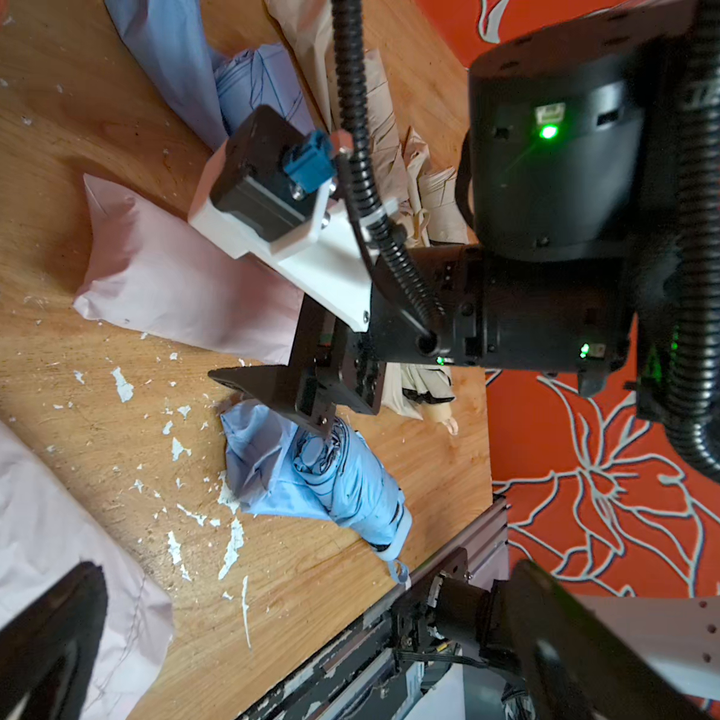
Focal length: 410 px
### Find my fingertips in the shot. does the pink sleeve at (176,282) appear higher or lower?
Higher.

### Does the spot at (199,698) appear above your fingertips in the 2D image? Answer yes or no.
No.

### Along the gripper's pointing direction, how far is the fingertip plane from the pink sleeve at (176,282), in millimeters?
150 mm.

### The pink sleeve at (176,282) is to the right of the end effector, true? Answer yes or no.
No.

